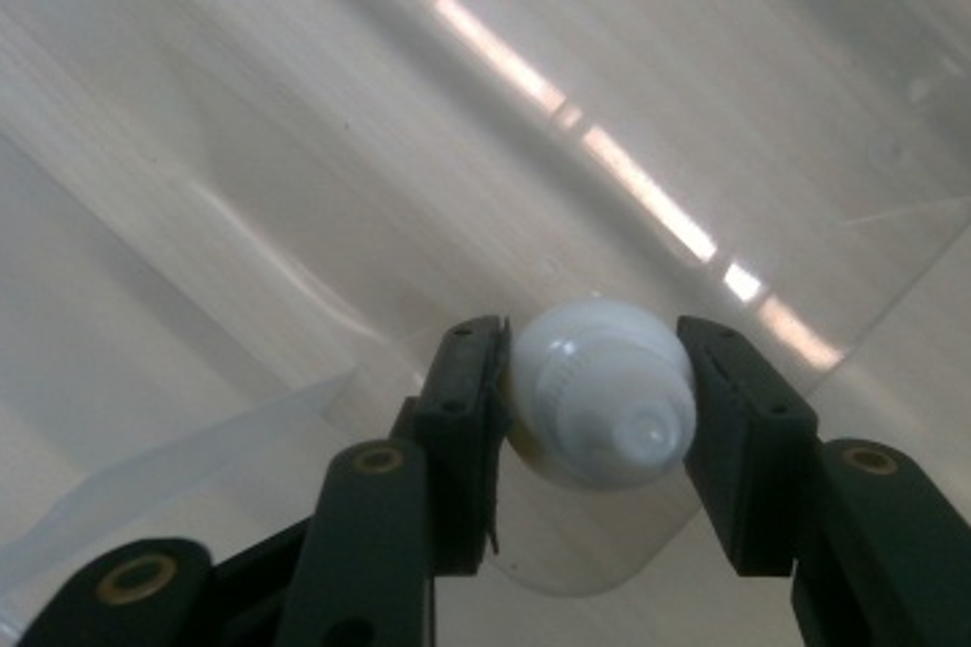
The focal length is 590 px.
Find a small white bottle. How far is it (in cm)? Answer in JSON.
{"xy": [602, 405], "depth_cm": 7.7}
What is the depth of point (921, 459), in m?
0.157
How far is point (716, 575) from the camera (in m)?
0.160
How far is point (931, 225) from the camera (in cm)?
15.2
